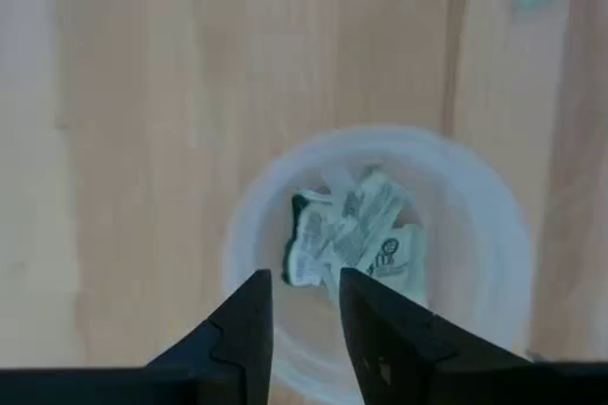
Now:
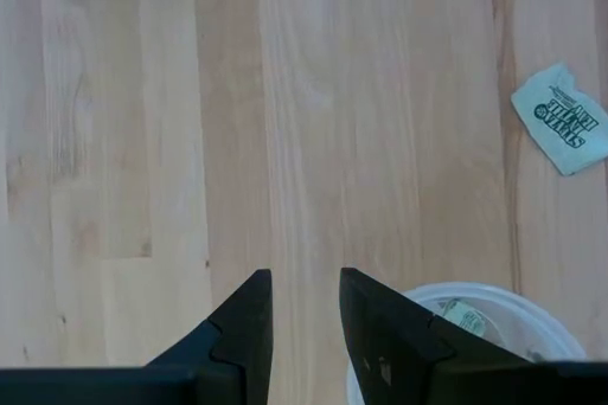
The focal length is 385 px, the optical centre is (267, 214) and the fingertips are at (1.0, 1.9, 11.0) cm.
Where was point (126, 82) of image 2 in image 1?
out of view
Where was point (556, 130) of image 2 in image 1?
out of view
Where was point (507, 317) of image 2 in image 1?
[431, 182]
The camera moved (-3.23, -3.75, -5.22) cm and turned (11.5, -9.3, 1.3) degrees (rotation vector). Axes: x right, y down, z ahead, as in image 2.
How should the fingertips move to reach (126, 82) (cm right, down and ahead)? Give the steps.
Same point in image 1: out of view, so can't triangulate
Estimated depth ≈ 29.5 cm
Right of the camera = (x − centre x) × depth ÷ focal length = (126 − 267) × 29.5 ÷ 385 = -10.8 cm
Down from the camera = (y − centre y) × depth ÷ focal length = (82 − 214) × 29.5 ÷ 385 = -10.1 cm
From the fingertips = (right, down, depth) − fingertips = (-10.8, -10.1, 29.5) − (1.0, 1.9, 11.0) = (-11.8, -12.0, 18.5) cm
Between the fingers? no
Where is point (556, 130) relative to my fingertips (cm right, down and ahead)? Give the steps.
Same point in image 1: out of view, so can't triangulate
Estimated depth ≈ 20.8 cm
Right of the camera ≈ 15.8 cm
Down from the camera ≈ -4.6 cm
From the fingertips = (right, down, depth) − fingertips = (15.8, -4.6, 20.8) − (1.0, 1.9, 11.0) = (14.8, -6.5, 9.8) cm
Between the fingers? no
